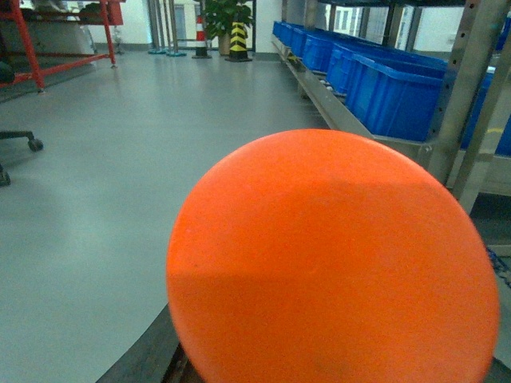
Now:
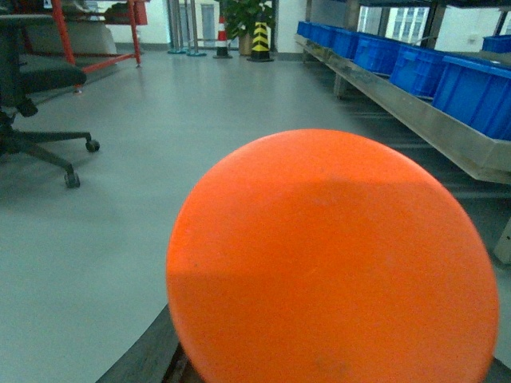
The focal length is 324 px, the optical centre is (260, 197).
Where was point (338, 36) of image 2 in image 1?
[294, 35]
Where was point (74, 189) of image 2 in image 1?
[3, 188]
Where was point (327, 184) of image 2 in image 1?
moved
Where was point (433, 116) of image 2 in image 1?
[342, 114]
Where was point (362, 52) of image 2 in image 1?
[308, 51]
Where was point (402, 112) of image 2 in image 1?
[325, 111]
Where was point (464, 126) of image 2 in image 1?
[358, 123]
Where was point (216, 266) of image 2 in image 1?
moved
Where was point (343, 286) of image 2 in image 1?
moved
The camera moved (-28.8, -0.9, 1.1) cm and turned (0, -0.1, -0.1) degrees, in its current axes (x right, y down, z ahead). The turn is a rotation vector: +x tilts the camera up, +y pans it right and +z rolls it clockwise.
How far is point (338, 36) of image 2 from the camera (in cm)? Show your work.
Match in image 1: (294, 35)
Lens distortion: small
Corrected for the turn = (294, 35) rotated by (0, 0.1, 0.1) degrees = (295, 35)
Parallax in x = 295 - 338 = -43 px
Pixels from centre = 295 - 260 = 35 px
Depth = (focal length * move right - pixels from centre * move ahead) / parallax = (324 * (-28.8) - 35 * 1.1) / (-43) = (-9331.2 - 38.5) / (-43) = -9369.7 / (-43) = 217.9 cm
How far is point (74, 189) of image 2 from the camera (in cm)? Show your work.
Match in image 1: (3, 188)
Lens distortion: small
Corrected for the turn = (3, 188) rotated by (0, 0.1, 0.1) degrees = (4, 188)
Parallax in x = 4 - 74 = -70 px
Pixels from centre = 4 - 260 = -256 px
Depth = (focal length * move right - pixels from centre * move ahead) / parallax = (324 * (-28.8) - (-256) * 1.1) / (-70) = (-9331.2 - (-281.6)) / (-70) = -9049.6 / (-70) = 129.3 cm
